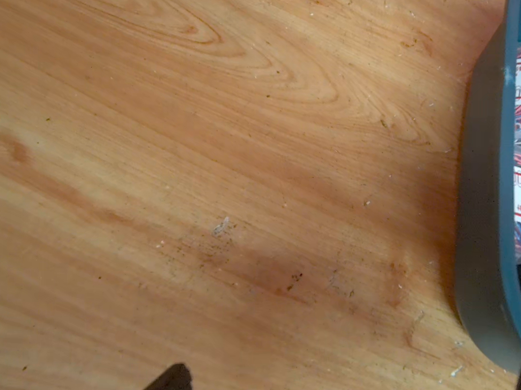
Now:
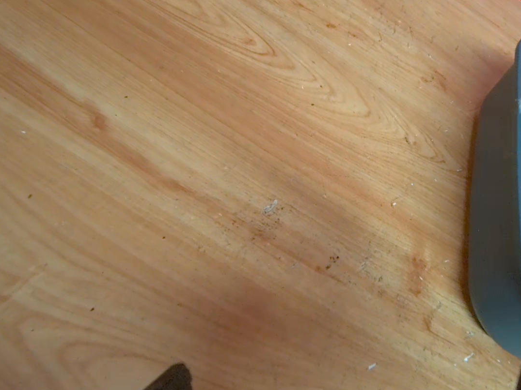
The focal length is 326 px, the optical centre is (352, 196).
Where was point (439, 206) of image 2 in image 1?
[422, 198]
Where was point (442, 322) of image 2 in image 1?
[425, 335]
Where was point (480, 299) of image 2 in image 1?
[464, 311]
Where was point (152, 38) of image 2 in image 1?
[75, 43]
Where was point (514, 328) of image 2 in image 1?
[499, 351]
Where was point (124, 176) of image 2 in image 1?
[51, 213]
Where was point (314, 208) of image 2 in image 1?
[272, 220]
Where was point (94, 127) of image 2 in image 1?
[14, 161]
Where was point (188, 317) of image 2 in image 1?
[131, 364]
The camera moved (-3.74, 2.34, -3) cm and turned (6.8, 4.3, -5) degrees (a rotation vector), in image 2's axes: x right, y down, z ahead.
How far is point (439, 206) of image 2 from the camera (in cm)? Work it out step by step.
Same point in image 1: (422, 198)
Lens distortion: small
Without the rotation = (422, 198) rotated by (-6.8, -4.3, 5) degrees = (395, 242)
Parallax in x = 395 − 439 = -44 px
Pixels from centre = 395 − 352 = 43 px
Depth = (focal length × move right − pixels from centre × move ahead) / parallax = (326 × (-3.74) − 43 × (-3)) / (-44) = (-1219.24 − (-129)) / (-44) = -1090.24 / (-44) = 24.8 cm
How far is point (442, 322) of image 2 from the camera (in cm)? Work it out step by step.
Same point in image 1: (425, 335)
Lens distortion: small, but non-square pixels can throw off triangulation
Depth ≈ 21.0 cm
